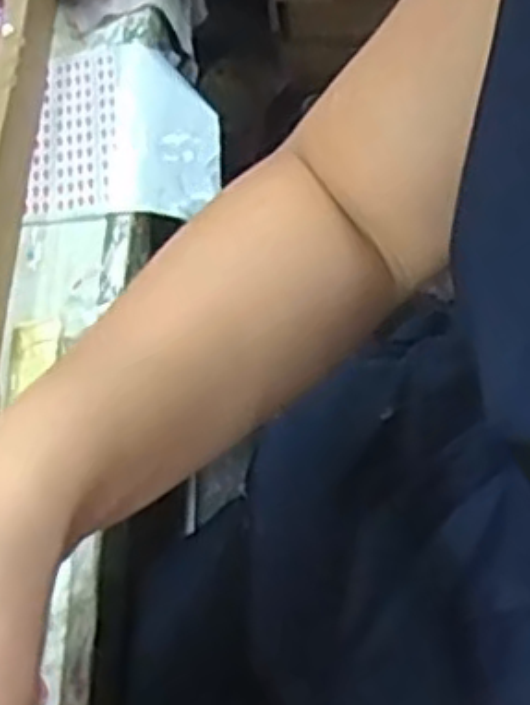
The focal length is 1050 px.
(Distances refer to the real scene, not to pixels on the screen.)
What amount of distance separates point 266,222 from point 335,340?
0.054 metres

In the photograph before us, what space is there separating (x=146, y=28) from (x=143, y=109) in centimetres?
5.8

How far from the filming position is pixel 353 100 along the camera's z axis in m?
0.360

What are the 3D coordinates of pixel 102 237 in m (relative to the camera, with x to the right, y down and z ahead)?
(-0.075, -0.054, 0.479)

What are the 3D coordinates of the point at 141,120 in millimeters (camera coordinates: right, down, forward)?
(-63, -117, 517)

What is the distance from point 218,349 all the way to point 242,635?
0.196 meters

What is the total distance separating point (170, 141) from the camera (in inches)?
20.34

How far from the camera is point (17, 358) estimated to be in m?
0.441

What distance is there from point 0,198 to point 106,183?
0.066m

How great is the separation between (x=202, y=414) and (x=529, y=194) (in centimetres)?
12.2

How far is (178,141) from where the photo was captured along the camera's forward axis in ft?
1.698

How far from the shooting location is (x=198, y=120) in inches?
20.70

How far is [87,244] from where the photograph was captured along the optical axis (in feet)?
1.562

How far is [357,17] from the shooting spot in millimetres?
925

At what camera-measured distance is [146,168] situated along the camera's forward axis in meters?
0.504

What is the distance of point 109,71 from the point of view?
527mm

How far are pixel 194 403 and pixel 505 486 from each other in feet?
0.429

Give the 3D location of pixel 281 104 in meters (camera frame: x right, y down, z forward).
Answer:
(0.016, -0.244, 1.002)
